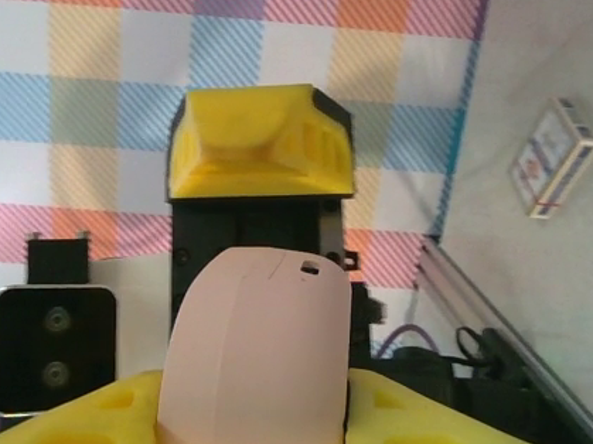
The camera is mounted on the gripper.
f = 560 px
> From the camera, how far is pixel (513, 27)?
58.3cm
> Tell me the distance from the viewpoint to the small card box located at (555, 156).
47.0cm
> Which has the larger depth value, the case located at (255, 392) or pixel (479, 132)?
pixel (479, 132)
